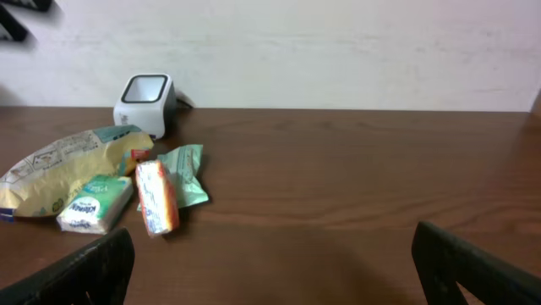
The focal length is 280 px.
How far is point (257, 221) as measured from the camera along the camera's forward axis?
12.74 inches

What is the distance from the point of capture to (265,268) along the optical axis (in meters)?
0.270

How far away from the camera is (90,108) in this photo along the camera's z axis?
2.027 feet

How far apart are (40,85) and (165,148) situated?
0.384m

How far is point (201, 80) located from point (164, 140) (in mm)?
163

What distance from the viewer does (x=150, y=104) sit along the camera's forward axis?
18.41 inches

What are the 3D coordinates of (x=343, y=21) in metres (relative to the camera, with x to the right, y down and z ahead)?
(0.142, -0.243, 0.512)

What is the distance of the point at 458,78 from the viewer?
21.90 inches

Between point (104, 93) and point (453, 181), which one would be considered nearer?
point (453, 181)

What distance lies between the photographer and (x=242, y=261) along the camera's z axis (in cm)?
27.7

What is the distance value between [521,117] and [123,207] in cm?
75.0

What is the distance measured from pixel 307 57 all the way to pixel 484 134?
0.361m

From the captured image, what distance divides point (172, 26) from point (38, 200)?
1.252 ft

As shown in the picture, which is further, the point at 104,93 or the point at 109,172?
the point at 104,93

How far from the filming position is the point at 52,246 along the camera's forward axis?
0.972 ft

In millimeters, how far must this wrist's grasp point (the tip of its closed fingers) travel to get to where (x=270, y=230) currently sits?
224

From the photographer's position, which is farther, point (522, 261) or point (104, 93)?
point (104, 93)

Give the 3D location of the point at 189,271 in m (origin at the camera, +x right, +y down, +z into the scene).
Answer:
(-0.077, 0.118, 0.269)

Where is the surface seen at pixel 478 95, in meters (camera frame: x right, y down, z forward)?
(0.442, -0.118, 0.572)

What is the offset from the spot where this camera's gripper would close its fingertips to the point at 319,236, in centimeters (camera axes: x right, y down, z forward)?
(5.8, 6.0, 20.9)

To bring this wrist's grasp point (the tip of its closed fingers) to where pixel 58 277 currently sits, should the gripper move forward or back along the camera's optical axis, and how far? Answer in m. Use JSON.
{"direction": "back", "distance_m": 0.031}

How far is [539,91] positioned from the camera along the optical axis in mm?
563

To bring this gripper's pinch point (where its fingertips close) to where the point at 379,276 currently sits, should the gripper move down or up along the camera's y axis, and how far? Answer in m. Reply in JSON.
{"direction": "down", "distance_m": 0.085}

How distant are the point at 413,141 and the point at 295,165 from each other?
225 mm

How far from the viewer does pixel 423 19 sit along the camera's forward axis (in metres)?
0.504

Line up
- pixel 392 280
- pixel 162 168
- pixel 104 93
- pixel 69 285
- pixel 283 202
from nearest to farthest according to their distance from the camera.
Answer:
pixel 69 285, pixel 392 280, pixel 162 168, pixel 283 202, pixel 104 93

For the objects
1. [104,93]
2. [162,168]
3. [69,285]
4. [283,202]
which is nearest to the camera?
[69,285]
